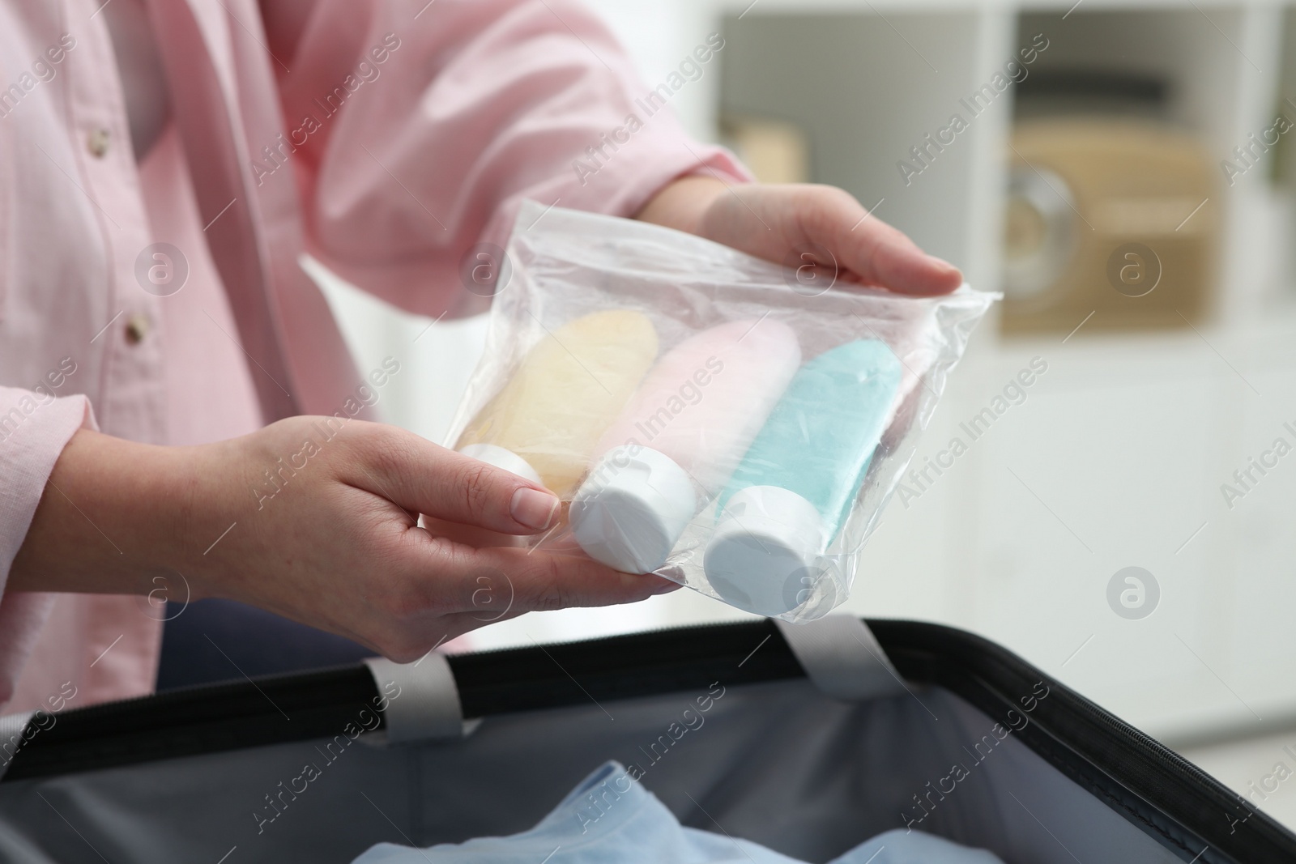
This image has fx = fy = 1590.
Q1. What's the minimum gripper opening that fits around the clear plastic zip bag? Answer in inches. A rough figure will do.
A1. 7

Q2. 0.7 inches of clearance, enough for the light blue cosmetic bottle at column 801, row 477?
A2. no

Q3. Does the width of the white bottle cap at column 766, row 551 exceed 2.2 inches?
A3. no

